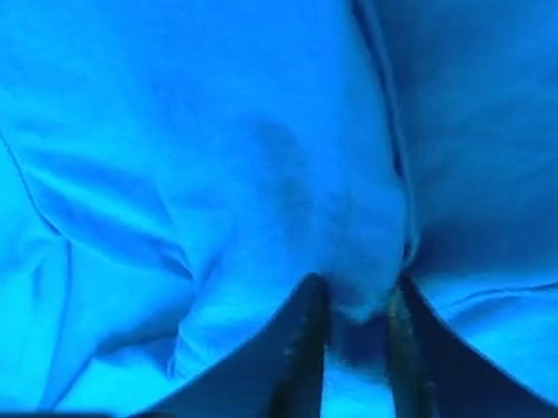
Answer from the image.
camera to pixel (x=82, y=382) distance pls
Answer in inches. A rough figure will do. About 11 in
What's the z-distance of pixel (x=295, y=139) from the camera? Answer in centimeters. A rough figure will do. About 12 cm
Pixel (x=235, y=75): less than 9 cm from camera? Nope
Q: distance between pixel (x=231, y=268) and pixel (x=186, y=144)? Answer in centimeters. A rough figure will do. About 3 cm
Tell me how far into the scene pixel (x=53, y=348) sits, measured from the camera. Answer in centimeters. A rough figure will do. About 26 cm
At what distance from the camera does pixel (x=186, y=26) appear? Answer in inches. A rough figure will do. About 5 in
